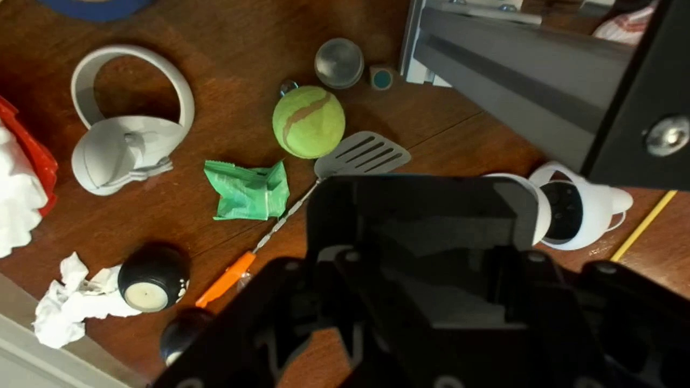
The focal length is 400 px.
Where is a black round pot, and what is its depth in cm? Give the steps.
Pixel: (154, 272)
Edge pixels: (153, 243), (153, 311)
Size in pixels = 311 - 243 = 68 px
Actual size ≈ 7.0 cm
Depth = focal length * actual size / size in pixels = 400 * 7.0 / 68 = 41.2 cm
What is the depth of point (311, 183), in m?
0.426
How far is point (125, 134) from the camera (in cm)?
30.3
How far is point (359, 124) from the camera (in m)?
0.396
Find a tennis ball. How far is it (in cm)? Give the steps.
Pixel: (308, 113)
Edge pixels: (308, 86), (308, 158)
Size in pixels = 158 - 86 = 72 px
Actual size ≈ 6.0 cm
Depth = focal length * actual size / size in pixels = 400 * 6.0 / 72 = 33.3 cm
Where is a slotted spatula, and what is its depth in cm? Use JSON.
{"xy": [365, 154], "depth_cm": 37.6}
